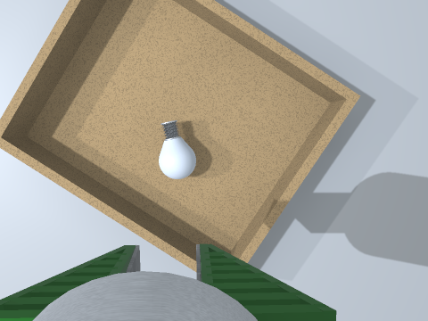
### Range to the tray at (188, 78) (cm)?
It's 25.3 cm away.

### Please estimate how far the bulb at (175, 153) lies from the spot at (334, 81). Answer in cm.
I get 10.9 cm.

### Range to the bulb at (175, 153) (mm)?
234 mm, roughly.

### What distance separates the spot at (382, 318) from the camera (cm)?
Estimated at 27.1 cm.

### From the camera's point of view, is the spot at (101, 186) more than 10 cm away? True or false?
true

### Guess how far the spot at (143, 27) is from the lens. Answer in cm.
About 25.0 cm from the camera.

